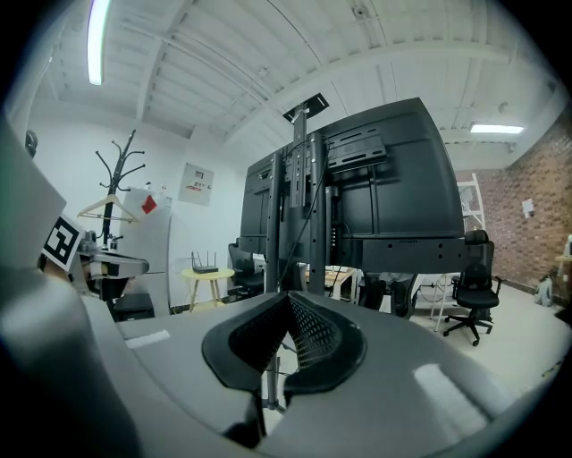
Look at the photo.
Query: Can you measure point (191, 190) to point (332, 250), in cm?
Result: 207.1 centimeters
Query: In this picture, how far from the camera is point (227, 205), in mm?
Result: 2169 millimeters
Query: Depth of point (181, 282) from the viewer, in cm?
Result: 150.2 centimeters
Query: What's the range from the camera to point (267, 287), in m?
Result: 0.506 meters
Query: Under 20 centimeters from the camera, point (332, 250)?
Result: nope
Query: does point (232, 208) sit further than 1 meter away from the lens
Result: yep
